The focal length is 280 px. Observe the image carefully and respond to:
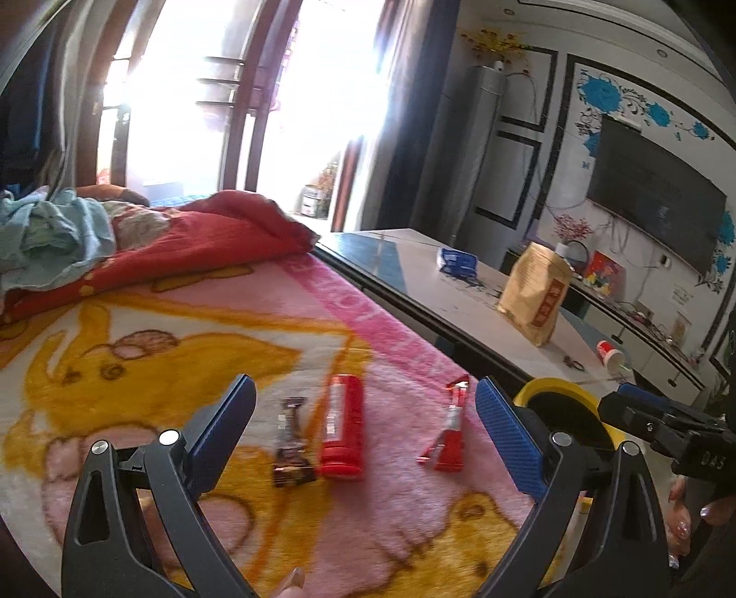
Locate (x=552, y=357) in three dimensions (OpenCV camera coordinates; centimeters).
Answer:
(52.2, 15.5, 65.8)

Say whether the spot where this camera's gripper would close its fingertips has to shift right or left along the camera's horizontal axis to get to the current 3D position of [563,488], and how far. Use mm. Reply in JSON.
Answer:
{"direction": "right", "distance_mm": 48}

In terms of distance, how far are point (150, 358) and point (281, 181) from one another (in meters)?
2.631

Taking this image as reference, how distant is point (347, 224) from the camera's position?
1.979m

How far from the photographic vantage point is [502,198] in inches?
82.49

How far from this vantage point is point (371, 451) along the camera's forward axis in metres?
0.207

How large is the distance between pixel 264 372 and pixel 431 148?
84.37 inches

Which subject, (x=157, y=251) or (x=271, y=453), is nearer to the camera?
(x=271, y=453)

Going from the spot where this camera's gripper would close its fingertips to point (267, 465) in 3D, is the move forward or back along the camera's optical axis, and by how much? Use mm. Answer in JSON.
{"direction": "forward", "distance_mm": 43}

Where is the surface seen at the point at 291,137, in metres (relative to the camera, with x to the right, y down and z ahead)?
(-0.643, -1.423, 2.084)

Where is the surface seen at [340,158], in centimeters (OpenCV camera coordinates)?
(-18.4, -104.8, 186.4)

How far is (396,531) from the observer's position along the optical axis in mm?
147

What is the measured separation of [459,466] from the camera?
193mm

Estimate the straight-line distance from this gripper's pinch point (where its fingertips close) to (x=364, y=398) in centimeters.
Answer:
11.6

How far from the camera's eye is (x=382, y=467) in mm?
196

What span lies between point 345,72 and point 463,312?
2190 mm

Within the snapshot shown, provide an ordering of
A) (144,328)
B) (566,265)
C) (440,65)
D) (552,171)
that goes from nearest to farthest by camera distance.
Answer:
(144,328), (566,265), (440,65), (552,171)

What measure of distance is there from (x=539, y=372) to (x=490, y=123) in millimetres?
1994

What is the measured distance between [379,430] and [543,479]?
189 millimetres

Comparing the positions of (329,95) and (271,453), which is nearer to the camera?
(271,453)

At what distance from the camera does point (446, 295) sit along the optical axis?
846mm

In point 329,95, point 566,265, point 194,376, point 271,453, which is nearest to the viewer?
point 271,453

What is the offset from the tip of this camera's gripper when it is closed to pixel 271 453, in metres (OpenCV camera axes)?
(-0.071, 0.080, 0.053)

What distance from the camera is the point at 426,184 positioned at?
205.9cm

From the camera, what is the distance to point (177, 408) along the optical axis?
18.7 cm

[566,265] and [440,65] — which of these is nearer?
[566,265]
